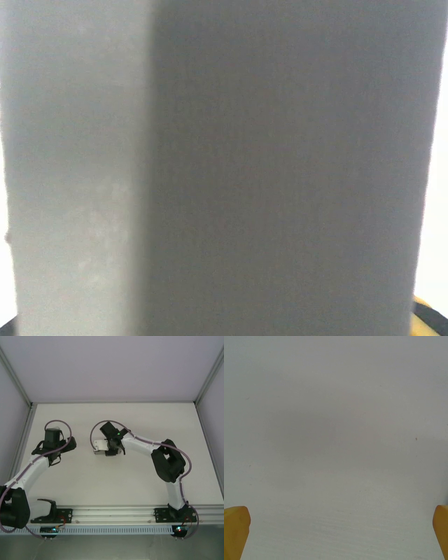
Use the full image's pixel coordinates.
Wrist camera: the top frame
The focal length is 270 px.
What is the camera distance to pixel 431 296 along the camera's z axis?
198mm

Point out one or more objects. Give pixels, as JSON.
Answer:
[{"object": "paper box", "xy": [245, 175]}]
